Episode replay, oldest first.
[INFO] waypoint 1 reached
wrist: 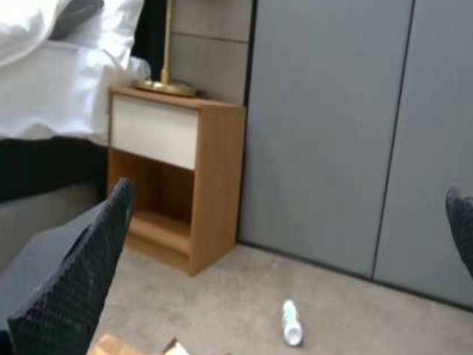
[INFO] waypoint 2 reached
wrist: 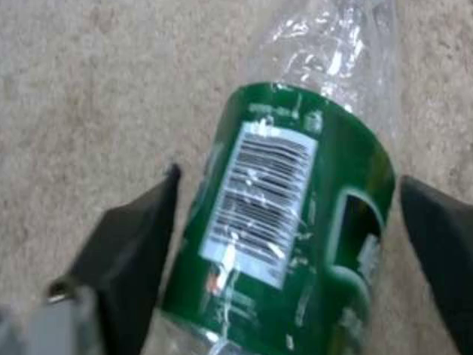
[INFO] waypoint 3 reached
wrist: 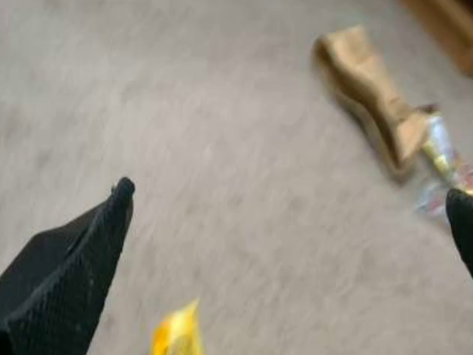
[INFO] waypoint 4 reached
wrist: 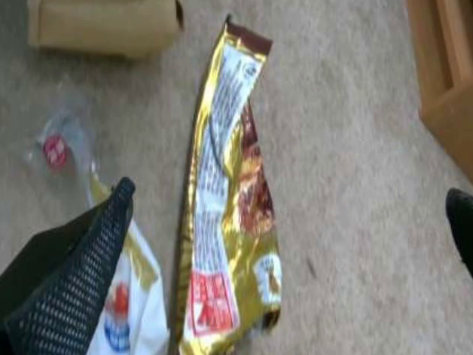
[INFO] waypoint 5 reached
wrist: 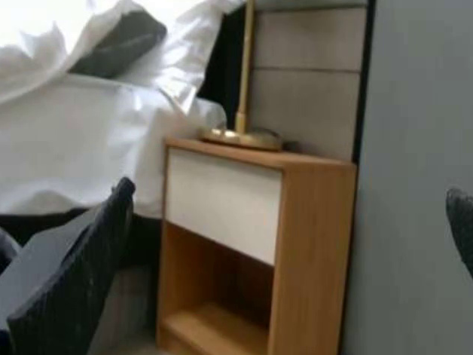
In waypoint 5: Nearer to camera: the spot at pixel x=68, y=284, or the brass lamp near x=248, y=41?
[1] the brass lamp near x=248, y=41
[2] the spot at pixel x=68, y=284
[2] the spot at pixel x=68, y=284
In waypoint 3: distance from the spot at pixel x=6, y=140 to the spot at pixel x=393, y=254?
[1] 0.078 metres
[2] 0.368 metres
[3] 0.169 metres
[2] 0.368 metres
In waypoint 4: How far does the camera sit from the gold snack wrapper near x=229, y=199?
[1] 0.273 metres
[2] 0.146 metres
[1] 0.273 metres
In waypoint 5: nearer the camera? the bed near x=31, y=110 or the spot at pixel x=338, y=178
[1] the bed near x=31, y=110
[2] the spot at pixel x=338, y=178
[1] the bed near x=31, y=110
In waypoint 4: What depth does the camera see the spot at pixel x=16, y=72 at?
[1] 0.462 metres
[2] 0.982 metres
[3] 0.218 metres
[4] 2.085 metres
[3] 0.218 metres
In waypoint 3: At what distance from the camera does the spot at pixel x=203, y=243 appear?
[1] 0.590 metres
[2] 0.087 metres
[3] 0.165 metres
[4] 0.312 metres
[4] 0.312 metres
